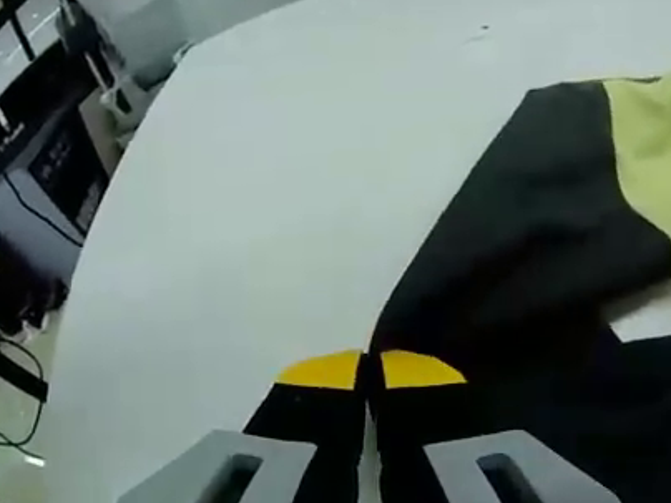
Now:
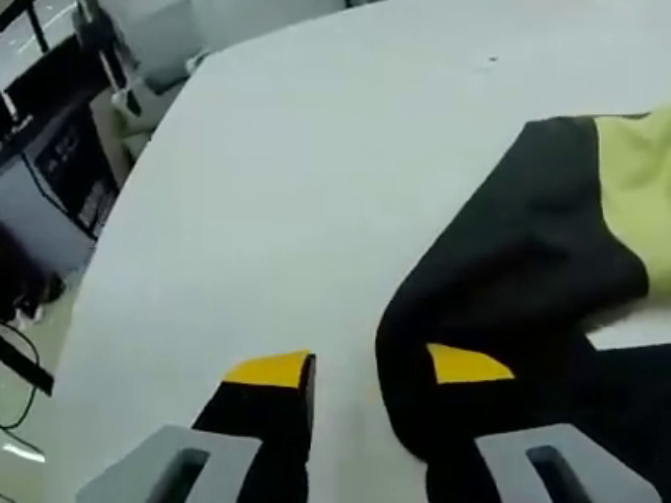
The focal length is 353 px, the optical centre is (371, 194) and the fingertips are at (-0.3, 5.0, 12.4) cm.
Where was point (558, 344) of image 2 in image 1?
[578, 335]
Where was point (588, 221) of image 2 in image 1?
[603, 194]
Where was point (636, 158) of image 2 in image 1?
[650, 124]
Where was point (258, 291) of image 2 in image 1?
[245, 288]
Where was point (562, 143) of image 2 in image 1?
[570, 111]
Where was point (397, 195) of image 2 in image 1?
[390, 176]
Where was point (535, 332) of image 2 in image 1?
[552, 323]
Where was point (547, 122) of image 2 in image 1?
[550, 89]
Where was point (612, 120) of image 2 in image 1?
[621, 83]
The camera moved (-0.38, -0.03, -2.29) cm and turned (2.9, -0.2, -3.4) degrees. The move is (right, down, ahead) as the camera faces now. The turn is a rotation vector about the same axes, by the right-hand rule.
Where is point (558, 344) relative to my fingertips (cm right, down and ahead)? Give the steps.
In image 1: (578, 335)
Lens distortion: too large to triangulate
Depth by eye ≈ 13.6 cm
Right of the camera ≈ 8.7 cm
Down from the camera ≈ 6.9 cm
Offset = (right, down, depth) - fingertips = (8.7, 6.9, 13.6) - (-0.3, 5.0, 12.4) = (9.0, 1.9, 1.2) cm
Would closing now pinch that exact spot? no
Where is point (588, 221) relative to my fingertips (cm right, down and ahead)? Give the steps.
In image 1: (603, 194)
Lens distortion: too large to triangulate
Depth by eye ≈ 17.9 cm
Right of the camera ≈ 12.8 cm
Down from the camera ≈ 1.6 cm
Offset = (right, down, depth) - fingertips = (12.8, 1.6, 17.9) - (-0.3, 5.0, 12.4) = (13.1, -3.4, 5.5) cm
Would closing now pinch that exact spot? no
